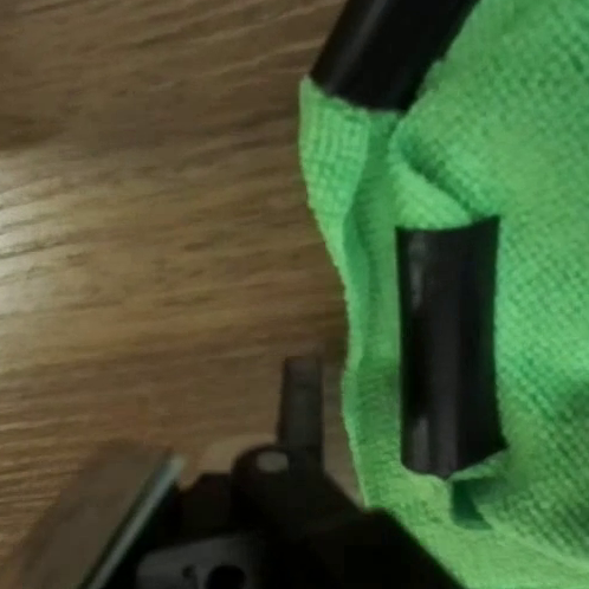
The breadth of the black strip located at <446, 259> is about 1.6 centimetres.
